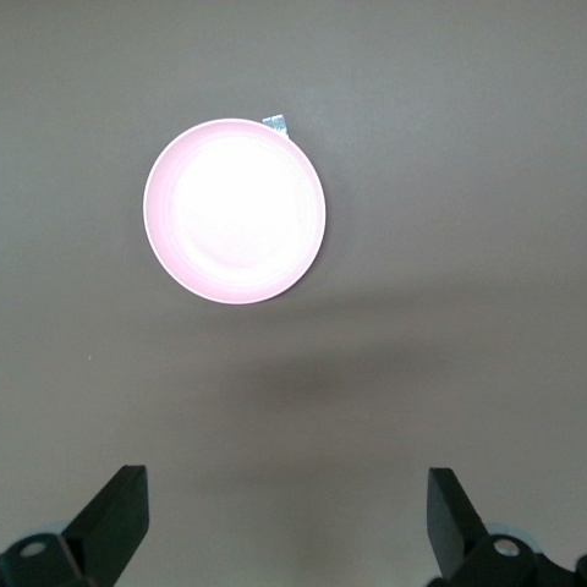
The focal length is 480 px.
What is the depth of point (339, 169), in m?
0.520
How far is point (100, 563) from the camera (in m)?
0.118
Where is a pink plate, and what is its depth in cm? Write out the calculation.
Pixel: (235, 210)
Edges: (234, 119), (234, 303)
Apparent span = 303 − 119 = 184 px
Actual span ≈ 19.8 cm
Distance = focal length × actual span ÷ apparent span = 480 × 19.8 ÷ 184 = 51.7 cm
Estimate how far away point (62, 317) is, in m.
0.563
